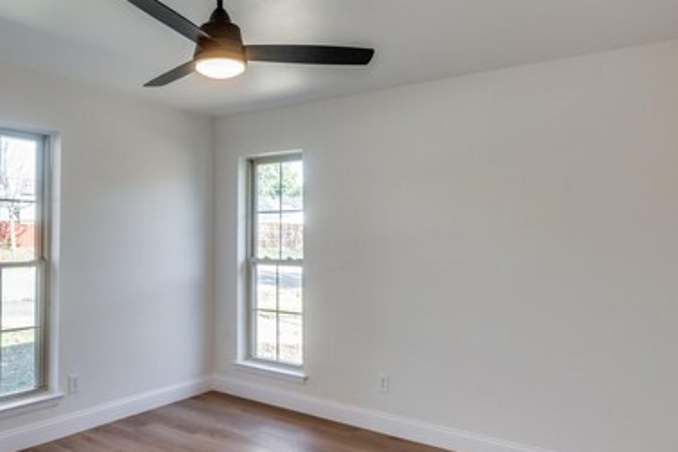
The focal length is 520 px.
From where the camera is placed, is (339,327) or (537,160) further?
(339,327)

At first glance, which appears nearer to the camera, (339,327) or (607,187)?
(607,187)

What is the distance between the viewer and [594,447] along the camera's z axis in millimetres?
3139

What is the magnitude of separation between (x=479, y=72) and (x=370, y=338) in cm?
197

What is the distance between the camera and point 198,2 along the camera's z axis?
2.43m

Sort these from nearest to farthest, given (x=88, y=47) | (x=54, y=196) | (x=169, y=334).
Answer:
1. (x=88, y=47)
2. (x=54, y=196)
3. (x=169, y=334)

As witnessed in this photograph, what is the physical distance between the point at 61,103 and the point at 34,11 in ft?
3.65

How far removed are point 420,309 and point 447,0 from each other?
6.52 ft

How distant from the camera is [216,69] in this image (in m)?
2.23

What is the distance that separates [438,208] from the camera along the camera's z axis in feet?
12.2

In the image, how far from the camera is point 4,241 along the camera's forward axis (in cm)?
322

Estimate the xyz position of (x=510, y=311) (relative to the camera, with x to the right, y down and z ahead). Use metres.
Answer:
(1.06, 0.55, 3.42)

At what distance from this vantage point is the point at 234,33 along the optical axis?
2.19 m

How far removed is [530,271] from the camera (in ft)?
11.1

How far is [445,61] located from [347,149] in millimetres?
1002

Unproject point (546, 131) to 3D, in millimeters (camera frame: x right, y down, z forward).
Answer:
(1218, -550, 3397)

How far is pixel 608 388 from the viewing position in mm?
3123

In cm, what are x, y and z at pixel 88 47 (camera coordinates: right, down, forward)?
(-147, -104, 293)

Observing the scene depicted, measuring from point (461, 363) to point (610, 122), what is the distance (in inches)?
66.1

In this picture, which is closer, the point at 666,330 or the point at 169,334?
the point at 666,330

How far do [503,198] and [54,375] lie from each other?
3290mm

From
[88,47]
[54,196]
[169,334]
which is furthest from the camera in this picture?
[169,334]

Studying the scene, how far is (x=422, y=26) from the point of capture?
2849 millimetres
